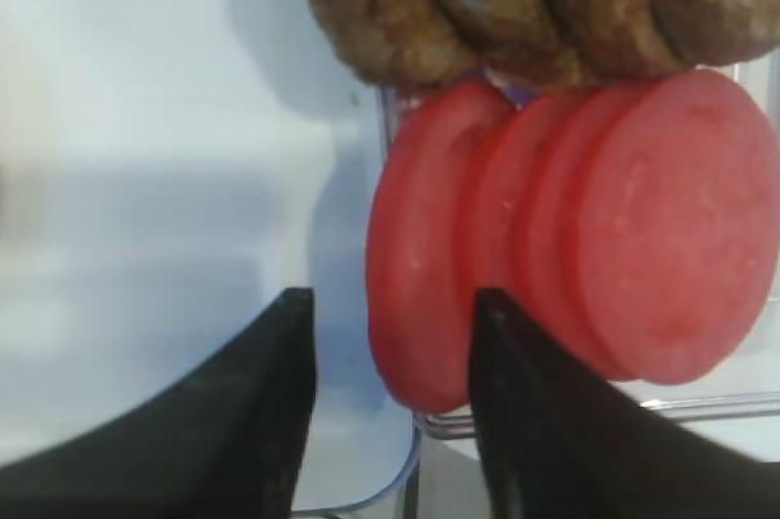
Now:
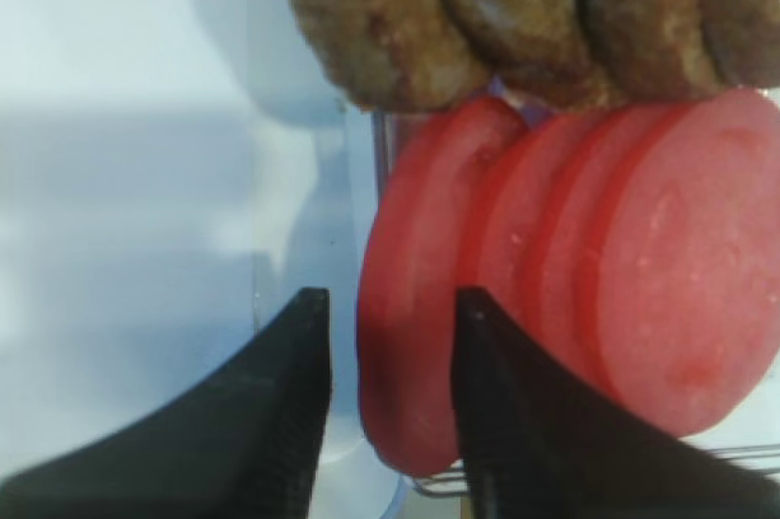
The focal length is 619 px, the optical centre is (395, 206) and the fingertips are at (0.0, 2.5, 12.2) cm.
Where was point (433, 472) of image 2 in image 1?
[442, 411]
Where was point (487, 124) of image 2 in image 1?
[479, 104]
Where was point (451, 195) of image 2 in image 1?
[446, 164]
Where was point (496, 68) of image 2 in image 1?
[481, 51]
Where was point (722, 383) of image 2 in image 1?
[704, 338]
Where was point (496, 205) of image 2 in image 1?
[488, 174]
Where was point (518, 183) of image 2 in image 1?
[506, 154]
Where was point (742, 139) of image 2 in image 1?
[709, 115]
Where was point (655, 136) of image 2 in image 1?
[626, 111]
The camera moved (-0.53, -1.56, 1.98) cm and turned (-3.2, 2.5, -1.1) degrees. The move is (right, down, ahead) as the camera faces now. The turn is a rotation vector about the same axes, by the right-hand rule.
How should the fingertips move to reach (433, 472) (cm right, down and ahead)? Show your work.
Same point in image 1: (442, 411)
Lens distortion: small
With the camera's turn undone = (442, 411) rotated by (3.2, -2.5, 1.1) degrees = (411, 373)
Shift in y = 373 - 472 = -99 px
Pixels from centre = 373 - 206 = 167 px
Depth = (focal length · move down - pixels from centre · move ahead) / shift = (619 · (-1.56) - 167 · 1.98) / (-99) = (-965.64 - 330.66) / (-99) = -1296.3 / (-99) = 13.1 cm
Right of the camera = (x - centre x) · depth / focal length = (433 - 395) · 13.1 / 619 = 0.8 cm
Down from the camera = (y - centre y) · depth / focal length = (472 - 206) · 13.1 / 619 = 5.6 cm
From the fingertips = (right, down, depth) - fingertips = (0.8, 5.6, 13.1) - (0.0, 2.5, 12.2) = (0.8, 3.1, 0.9) cm
Would closing now pinch that exact spot? no
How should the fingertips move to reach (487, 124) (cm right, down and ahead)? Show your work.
Same point in image 1: (479, 104)
Lens distortion: small
With the camera's turn undone = (479, 104) rotated by (3.2, -2.5, 1.1) degrees = (455, 70)
Shift in y = 70 - 124 = -54 px
Pixels from centre = 70 - 206 = -136 px
Depth = (focal length · move down - pixels from centre · move ahead) / shift = (619 · (-1.56) - (-136) · 1.98) / (-54) = (-965.64 - (-269.28)) / (-54) = -696.36 / (-54) = 12.9 cm
Right of the camera = (x - centre x) · depth / focal length = (487 - 395) · 12.9 / 619 = 1.9 cm
Down from the camera = (y - centre y) · depth / focal length = (124 - 206) · 12.9 / 619 = -1.7 cm
From the fingertips = (right, down, depth) - fingertips = (1.9, -1.7, 12.9) - (0.0, 2.5, 12.2) = (1.9, -4.2, 0.7) cm
Would closing now pinch that exact spot? no
